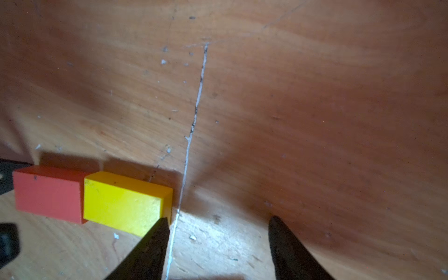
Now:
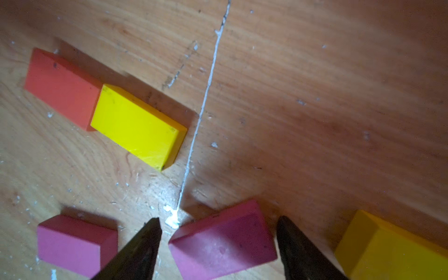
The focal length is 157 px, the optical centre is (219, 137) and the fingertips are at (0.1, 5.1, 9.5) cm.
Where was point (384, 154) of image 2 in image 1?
[344, 251]
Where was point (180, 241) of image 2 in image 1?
out of view
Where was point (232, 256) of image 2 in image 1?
out of view
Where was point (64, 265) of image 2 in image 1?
out of view
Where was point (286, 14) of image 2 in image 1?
[247, 126]
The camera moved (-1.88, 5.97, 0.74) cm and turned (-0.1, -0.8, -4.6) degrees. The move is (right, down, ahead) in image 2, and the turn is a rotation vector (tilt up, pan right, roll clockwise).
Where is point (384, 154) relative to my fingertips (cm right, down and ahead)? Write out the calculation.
In image 1: (344, 251)
Lens distortion: small
Without the rotation = (344, 251) rotated by (0.1, 0.8, 4.6) degrees = (338, 262)
Disparity in y = 262 − 154 = 108 px
Pixels from centre = 262 − 137 = 125 px
Depth = (focal length × move down − pixels from centre × move ahead) ÷ disparity = (157 × 5.97 − 125 × 0.74) ÷ 108 = (937.29 − 92.5) ÷ 108 = 844.79 ÷ 108 = 7.8 cm
Right of the camera = (x − centre x) × depth ÷ focal length = (384 − 219) × 7.8 ÷ 157 = 8.2 cm
Down from the camera = (y − centre y) × depth ÷ focal length = (154 − 137) × 7.8 ÷ 157 = 0.8 cm
Offset = (right, down, depth) − fingertips = (8.2, 0.8, 7.8) − (0.1, 5.1, 9.5) = (8.1, -4.3, -1.7) cm
Is that point where the fingertips would close? no
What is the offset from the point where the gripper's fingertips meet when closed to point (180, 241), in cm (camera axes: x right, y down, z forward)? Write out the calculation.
In image 1: out of view, so can't triangulate
Depth ≈ 9.7 cm
Right of the camera ≈ -2.4 cm
Down from the camera ≈ 6.0 cm
Offset = (right, down, depth) − fingertips = (-2.4, 6.0, 9.7) − (0.1, 5.1, 9.5) = (-2.5, 0.9, 0.2) cm
Is that point where the fingertips would close? maybe
